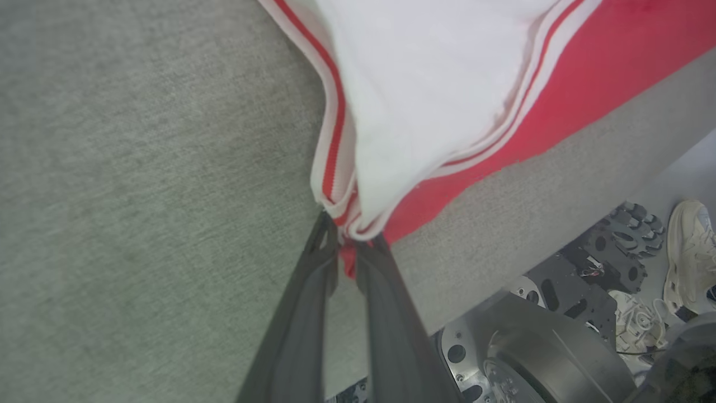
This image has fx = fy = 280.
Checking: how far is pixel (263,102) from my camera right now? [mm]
Maybe 101 mm.
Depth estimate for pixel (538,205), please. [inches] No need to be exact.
Looks like 6 in.
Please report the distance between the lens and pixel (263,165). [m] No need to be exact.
Maybe 0.10 m.
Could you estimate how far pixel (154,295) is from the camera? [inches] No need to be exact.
Approximately 4 in.
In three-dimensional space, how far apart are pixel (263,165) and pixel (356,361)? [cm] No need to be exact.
It comes to 10 cm.
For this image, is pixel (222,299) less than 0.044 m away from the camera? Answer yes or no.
No
